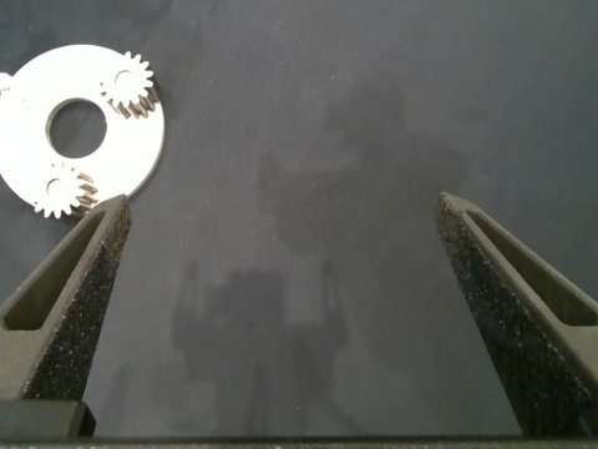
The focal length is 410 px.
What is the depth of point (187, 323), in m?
0.310
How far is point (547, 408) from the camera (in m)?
0.078
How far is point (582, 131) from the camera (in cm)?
31.4
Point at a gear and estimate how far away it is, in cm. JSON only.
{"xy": [130, 92], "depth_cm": 30.4}
